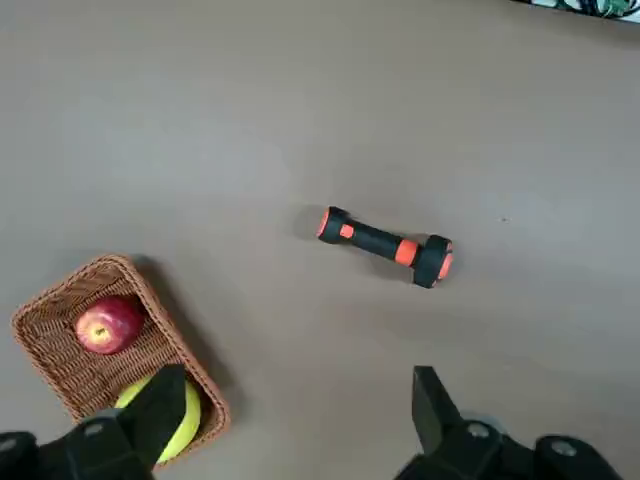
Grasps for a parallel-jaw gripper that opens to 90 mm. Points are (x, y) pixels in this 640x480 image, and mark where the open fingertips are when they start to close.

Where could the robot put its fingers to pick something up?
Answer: [[376, 262], [387, 223]]

